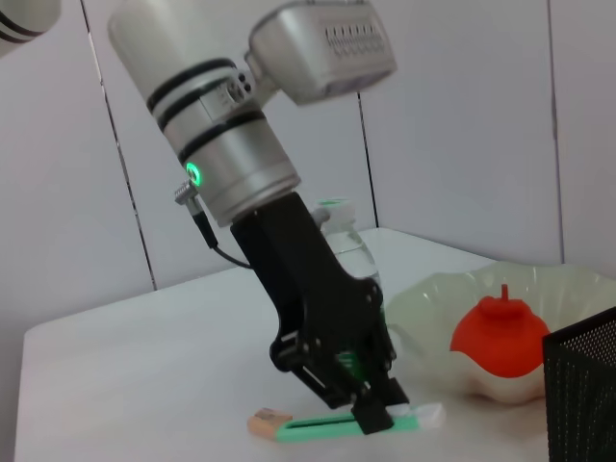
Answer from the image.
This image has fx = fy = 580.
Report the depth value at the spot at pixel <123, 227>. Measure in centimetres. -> The camera is 89.2 cm from the spot at pixel <123, 227>.
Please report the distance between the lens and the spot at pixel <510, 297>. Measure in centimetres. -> It's roughly 60.0 cm from the lens.
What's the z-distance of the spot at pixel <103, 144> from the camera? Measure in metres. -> Approximately 0.859 m.
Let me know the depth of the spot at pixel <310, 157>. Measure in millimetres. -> Looks like 989 mm.
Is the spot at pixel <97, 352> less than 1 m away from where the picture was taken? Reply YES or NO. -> YES
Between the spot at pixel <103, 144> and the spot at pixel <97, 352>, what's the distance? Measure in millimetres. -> About 315 mm apart.
